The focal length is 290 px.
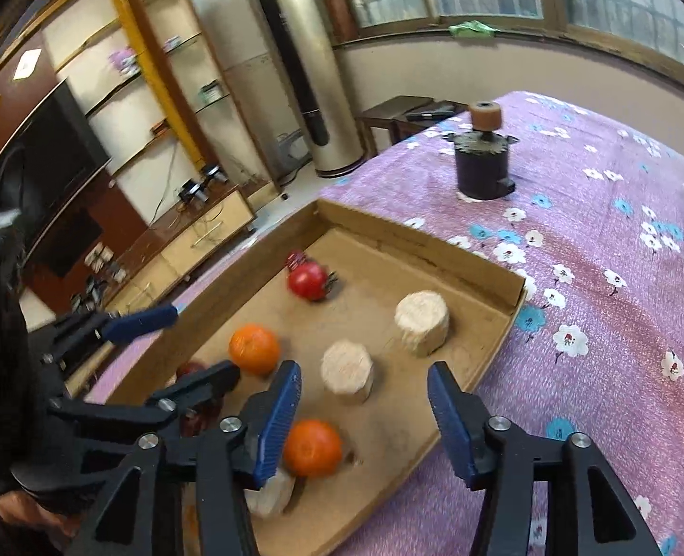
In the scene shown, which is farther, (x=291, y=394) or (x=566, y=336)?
(x=566, y=336)

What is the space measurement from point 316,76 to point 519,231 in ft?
5.604

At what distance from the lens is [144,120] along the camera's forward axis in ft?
4.407

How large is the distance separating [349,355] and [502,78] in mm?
1361

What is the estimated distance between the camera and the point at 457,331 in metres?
0.183

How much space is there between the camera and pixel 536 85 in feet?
2.649

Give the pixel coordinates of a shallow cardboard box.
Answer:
[508,314]

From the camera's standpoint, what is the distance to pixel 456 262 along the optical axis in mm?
189

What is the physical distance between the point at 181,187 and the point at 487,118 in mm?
2031

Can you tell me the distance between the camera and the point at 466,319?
0.187 metres

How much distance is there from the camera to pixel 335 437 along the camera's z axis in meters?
0.146

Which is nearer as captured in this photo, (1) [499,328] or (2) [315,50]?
(1) [499,328]

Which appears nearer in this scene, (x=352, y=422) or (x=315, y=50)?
(x=352, y=422)

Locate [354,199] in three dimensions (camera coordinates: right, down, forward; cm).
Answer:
(1.3, -8.5, 30.9)

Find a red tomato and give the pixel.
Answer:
(308,281)

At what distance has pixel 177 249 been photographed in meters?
1.506

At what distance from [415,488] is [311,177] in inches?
83.74

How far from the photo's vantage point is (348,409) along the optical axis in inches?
6.74

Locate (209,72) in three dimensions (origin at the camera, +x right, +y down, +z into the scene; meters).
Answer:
(-0.850, -1.290, 1.372)
